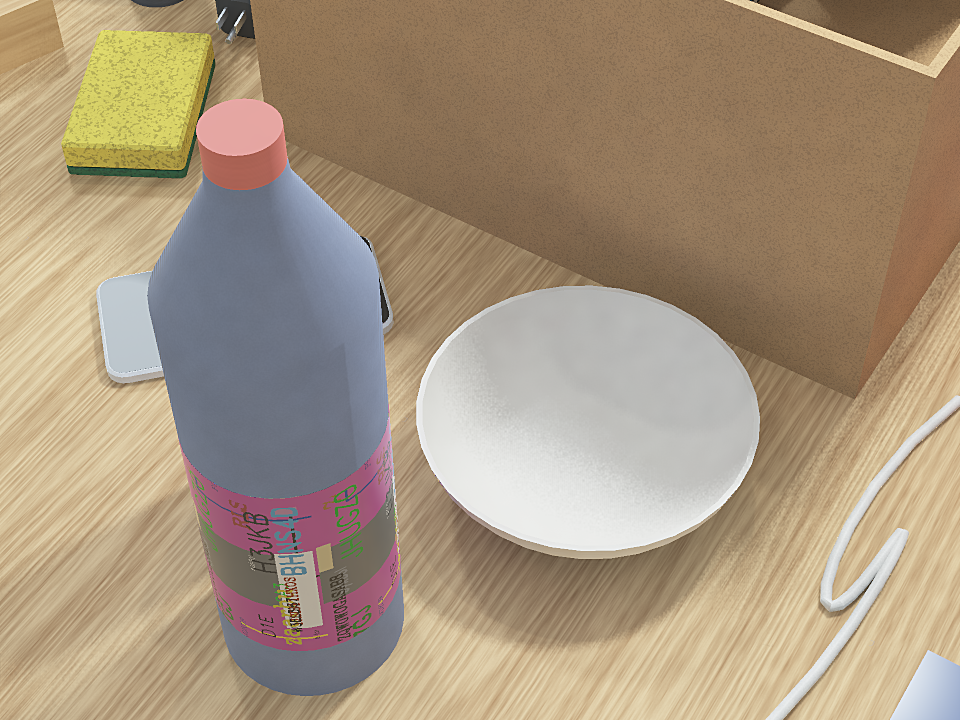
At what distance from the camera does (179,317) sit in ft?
2.004

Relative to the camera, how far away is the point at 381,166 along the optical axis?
3.286 ft

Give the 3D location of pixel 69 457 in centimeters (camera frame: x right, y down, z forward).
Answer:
(-21.6, 5.1, 87.7)

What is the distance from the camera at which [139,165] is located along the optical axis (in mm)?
1011

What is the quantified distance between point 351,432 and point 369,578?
104 mm

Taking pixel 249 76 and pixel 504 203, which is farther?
pixel 249 76

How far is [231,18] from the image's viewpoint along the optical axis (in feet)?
3.597

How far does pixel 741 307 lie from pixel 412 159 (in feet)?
0.710

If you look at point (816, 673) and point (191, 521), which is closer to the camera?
point (816, 673)

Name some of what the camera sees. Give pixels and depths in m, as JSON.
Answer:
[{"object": "charger", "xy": [235, 19], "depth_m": 1.096}]

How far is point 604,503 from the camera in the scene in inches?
33.44

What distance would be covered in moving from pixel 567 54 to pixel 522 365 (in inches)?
6.56

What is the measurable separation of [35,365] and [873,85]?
0.471 m

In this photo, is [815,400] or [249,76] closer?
[815,400]

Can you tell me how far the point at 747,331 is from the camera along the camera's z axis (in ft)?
2.992

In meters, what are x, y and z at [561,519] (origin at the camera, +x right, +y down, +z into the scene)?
(0.041, 0.080, 0.843)

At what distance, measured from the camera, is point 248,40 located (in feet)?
3.631

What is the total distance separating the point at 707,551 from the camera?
83.4 cm
